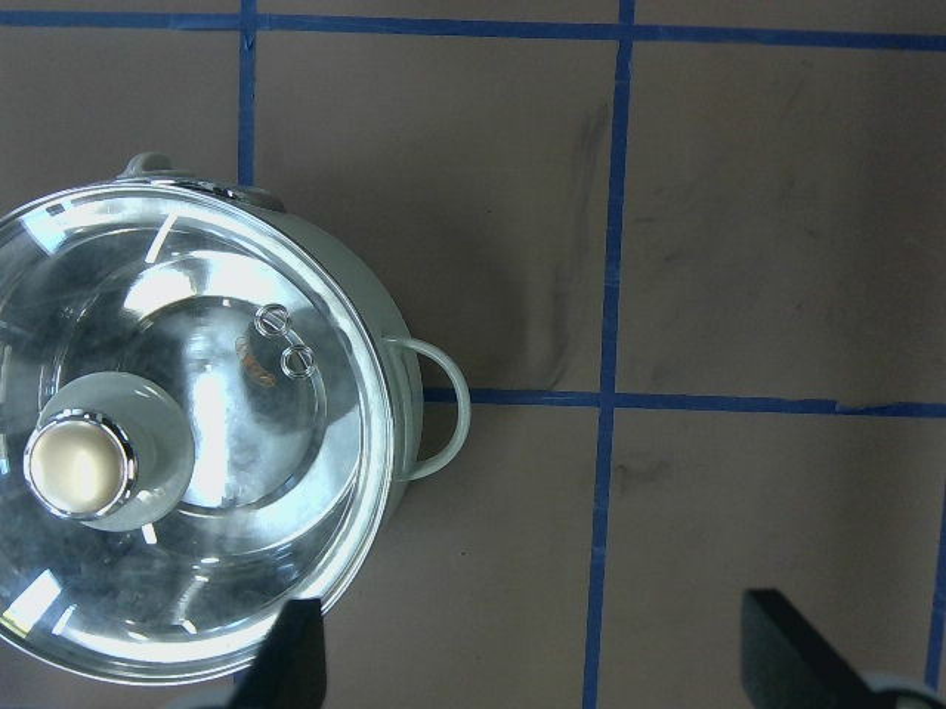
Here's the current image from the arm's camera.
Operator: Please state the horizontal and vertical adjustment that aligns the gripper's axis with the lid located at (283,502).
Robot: Left 120 mm, then down 44 mm.
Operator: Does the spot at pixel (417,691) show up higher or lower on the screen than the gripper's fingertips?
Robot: Lower.
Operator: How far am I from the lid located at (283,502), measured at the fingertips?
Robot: 251 mm.
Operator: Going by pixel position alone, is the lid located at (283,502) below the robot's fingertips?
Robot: No.
